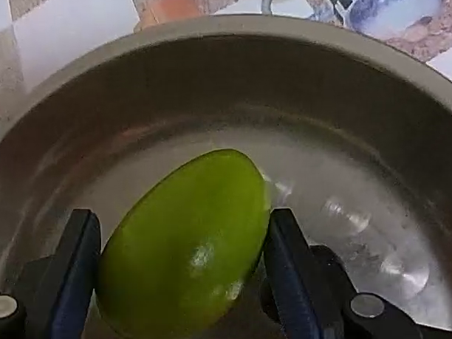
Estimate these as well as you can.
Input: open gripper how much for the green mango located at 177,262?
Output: 3.4 centimeters
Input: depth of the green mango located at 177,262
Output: 10.0 centimeters
